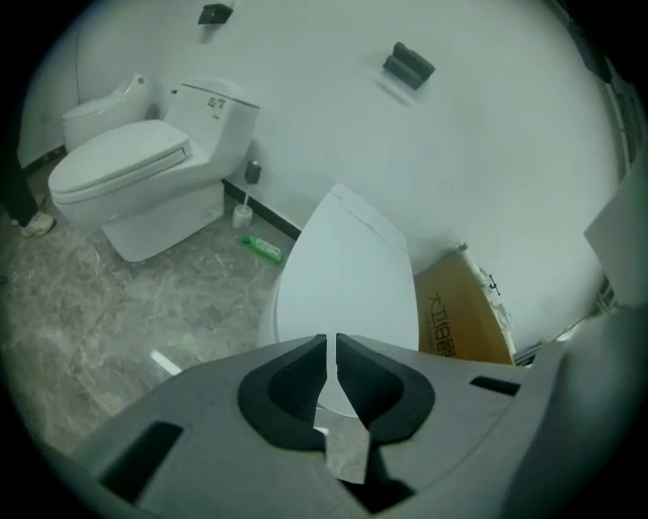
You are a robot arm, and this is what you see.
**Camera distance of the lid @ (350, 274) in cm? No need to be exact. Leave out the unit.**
32

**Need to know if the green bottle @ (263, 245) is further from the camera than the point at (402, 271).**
yes

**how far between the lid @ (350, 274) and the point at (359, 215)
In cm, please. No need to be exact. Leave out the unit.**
28

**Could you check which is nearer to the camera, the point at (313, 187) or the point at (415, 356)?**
point at (415, 356)

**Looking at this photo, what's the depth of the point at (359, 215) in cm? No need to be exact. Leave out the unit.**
52

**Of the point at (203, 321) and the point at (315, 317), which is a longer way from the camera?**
point at (203, 321)

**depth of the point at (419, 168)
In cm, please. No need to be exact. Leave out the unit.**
57

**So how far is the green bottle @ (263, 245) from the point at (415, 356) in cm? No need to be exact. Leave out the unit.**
83

